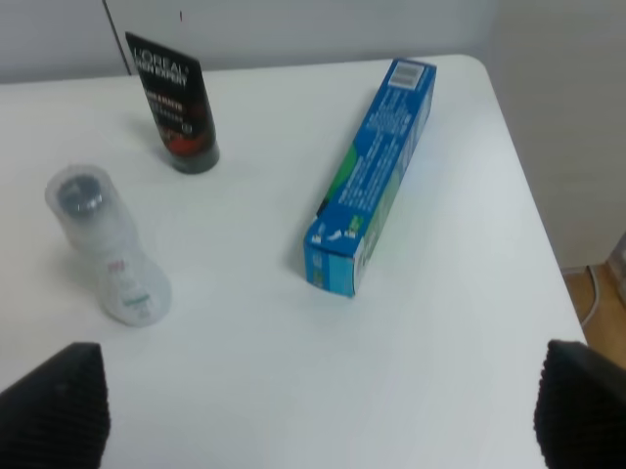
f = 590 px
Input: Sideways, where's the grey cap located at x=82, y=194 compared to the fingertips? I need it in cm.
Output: Something like 13.6 centimeters left.
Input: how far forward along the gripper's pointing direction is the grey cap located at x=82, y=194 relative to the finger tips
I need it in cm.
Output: 22.9 centimeters forward.
